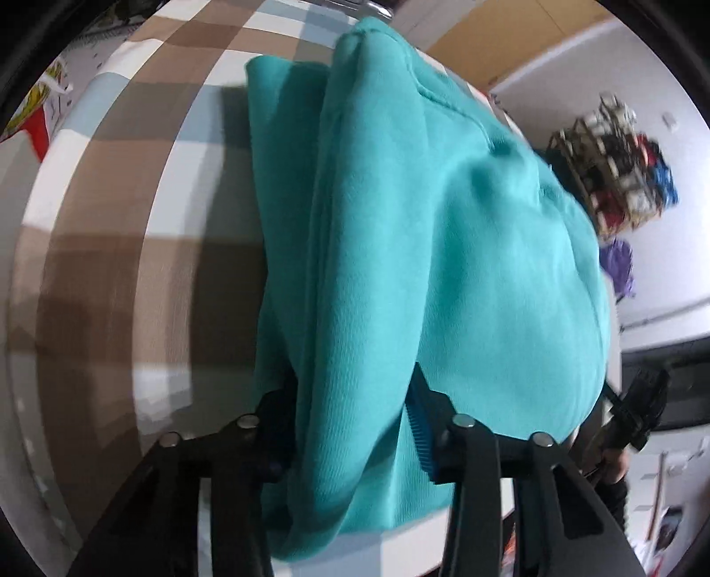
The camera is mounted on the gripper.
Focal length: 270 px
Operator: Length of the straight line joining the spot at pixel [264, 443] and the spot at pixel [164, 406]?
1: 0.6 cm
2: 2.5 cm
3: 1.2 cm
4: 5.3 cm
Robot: 4
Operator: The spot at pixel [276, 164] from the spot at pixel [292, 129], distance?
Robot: 1.9 cm
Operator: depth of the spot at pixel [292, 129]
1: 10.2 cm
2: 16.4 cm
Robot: 1
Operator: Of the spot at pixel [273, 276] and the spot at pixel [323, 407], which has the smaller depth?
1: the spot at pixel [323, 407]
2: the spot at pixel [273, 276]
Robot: 1
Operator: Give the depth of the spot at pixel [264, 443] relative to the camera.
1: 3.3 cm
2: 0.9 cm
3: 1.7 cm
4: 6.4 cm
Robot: 4
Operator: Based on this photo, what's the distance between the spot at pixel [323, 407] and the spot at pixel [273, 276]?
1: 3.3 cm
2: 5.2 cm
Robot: 2
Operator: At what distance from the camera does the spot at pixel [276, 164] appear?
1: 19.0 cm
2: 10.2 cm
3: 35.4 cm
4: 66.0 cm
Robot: 2
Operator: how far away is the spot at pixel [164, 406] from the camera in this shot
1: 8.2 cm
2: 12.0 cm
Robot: 1
